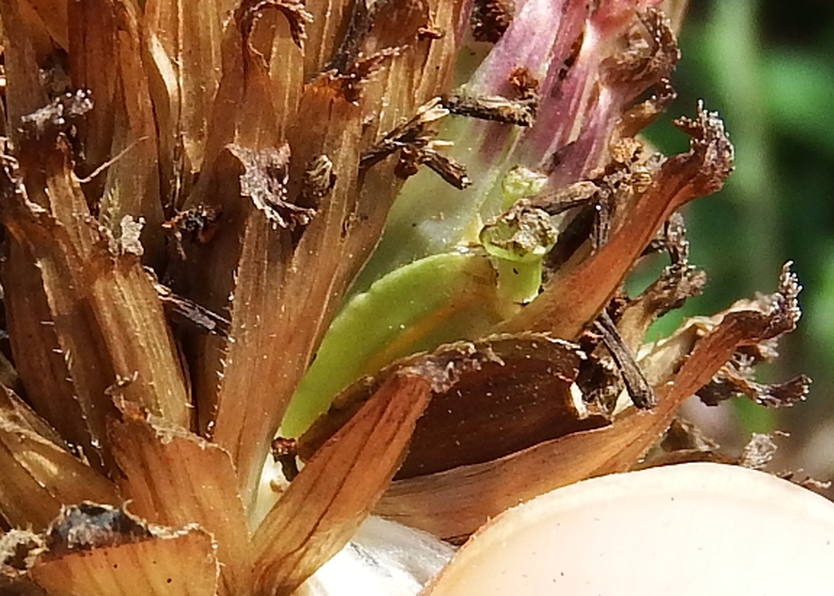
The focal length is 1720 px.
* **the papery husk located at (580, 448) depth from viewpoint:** 5 centimeters
